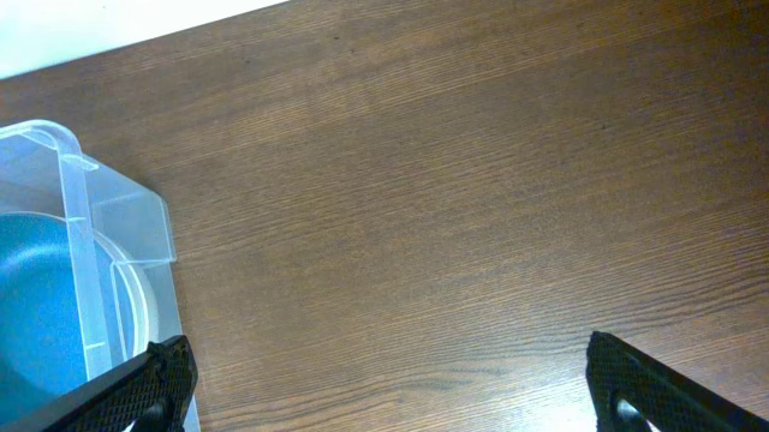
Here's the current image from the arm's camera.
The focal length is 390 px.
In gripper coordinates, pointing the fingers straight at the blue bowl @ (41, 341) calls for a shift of 299 mm left and 171 mm down.
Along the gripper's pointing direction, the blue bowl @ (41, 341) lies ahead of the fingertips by 188 mm.
